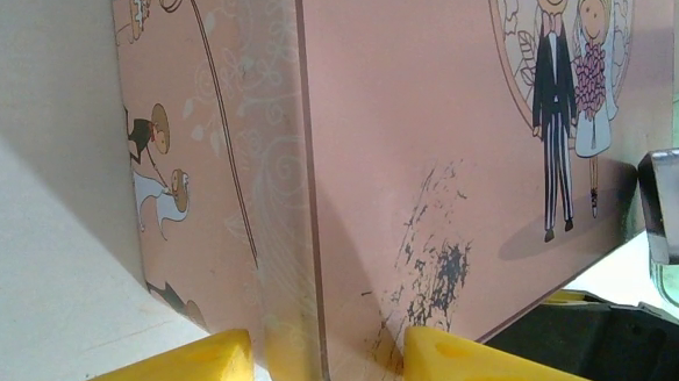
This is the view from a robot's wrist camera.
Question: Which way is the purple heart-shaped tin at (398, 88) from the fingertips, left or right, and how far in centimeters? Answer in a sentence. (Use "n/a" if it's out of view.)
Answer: n/a

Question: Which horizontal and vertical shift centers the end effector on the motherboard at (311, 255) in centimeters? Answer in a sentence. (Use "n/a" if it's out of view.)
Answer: n/a

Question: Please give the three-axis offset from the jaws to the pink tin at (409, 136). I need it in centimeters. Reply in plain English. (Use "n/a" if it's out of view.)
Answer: 1.7 cm right, 4.1 cm up and 1.6 cm forward in the hand's frame.

